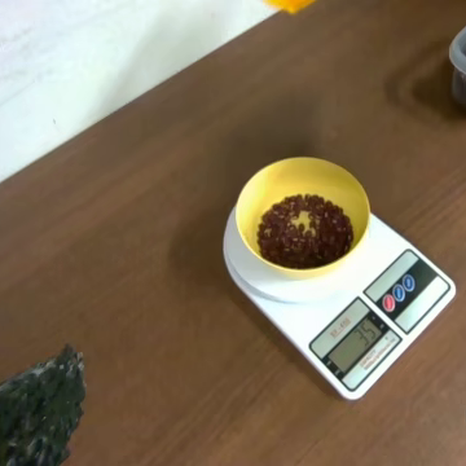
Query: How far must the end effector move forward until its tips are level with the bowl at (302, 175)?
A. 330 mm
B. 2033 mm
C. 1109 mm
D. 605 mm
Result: A
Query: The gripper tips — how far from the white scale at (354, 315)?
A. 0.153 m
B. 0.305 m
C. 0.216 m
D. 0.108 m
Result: B
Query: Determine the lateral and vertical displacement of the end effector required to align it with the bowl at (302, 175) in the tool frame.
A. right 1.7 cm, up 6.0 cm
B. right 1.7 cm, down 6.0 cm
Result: B
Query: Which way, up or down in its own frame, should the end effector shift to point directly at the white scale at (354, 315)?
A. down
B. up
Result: A
